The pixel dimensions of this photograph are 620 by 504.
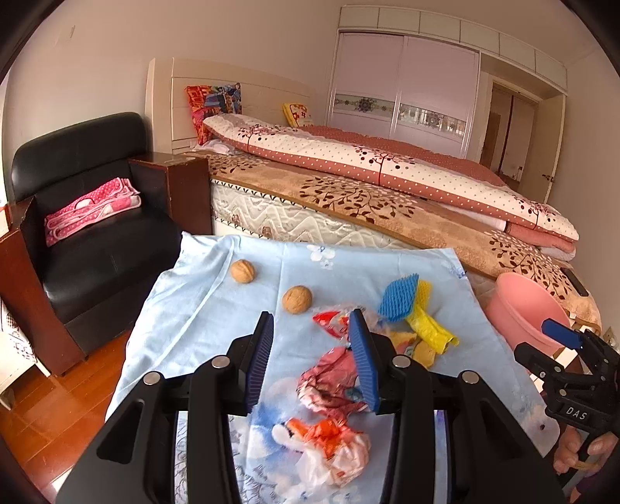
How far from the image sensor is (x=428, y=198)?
0.736 metres

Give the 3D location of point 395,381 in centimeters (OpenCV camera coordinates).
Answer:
(3.0, 4.4, 7.2)

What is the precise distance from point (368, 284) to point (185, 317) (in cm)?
27.4

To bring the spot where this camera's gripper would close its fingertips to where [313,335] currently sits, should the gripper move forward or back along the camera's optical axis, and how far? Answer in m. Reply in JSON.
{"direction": "forward", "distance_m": 0.143}

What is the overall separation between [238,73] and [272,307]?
1671 mm

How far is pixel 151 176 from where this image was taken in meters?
0.732

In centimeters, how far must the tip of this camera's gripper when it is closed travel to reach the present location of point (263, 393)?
12.6

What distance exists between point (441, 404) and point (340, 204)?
0.635 meters

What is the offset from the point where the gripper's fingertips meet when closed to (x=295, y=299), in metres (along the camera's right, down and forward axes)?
(-0.018, 0.018, 0.156)

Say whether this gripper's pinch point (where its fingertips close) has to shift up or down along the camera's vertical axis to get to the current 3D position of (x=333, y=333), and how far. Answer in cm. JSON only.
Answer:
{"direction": "down", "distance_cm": 4.4}

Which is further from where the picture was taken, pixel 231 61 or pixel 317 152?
pixel 231 61

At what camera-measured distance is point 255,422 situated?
0.564 feet

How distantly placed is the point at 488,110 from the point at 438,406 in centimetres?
358.4

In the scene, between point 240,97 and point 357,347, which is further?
point 240,97

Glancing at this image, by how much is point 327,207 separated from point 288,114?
1.595 meters

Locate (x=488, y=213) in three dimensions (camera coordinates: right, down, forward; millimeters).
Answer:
(607, -144, 640)

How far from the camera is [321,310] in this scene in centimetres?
30.9

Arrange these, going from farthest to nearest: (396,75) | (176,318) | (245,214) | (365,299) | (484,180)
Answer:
(396,75)
(484,180)
(245,214)
(365,299)
(176,318)

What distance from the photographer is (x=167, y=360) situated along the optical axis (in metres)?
0.204

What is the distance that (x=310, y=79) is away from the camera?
205.3 cm

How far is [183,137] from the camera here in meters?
1.122

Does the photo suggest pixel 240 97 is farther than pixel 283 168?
Yes

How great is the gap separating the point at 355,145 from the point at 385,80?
2.191 meters

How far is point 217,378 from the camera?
2.67 inches

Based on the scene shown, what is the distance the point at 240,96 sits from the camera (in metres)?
1.250

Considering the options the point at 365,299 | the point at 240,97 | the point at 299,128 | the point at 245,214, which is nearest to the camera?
the point at 365,299

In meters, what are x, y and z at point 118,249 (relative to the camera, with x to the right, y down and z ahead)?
(-0.605, -0.020, 0.572)
